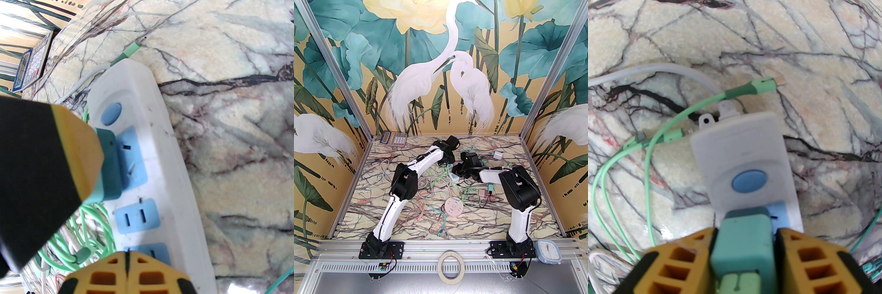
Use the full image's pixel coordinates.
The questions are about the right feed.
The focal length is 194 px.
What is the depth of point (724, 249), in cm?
6.7
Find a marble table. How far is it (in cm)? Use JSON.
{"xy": [839, 85], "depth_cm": 13.8}
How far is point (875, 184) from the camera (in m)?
0.15
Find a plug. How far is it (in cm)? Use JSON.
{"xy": [742, 252], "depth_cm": 6.4}
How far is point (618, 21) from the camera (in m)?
0.11
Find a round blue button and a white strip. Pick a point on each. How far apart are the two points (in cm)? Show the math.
Round blue button: at (749, 180), depth ≈ 10.6 cm
White strip: at (742, 149), depth ≈ 10.3 cm
Offset across the image ≈ 1.8 cm
Depth offset = 10.6 − 10.3 = 0.3 cm
Total distance = √(offset across the image² + depth offset²) = √(1.8² + 0.3²) = 1.8 cm
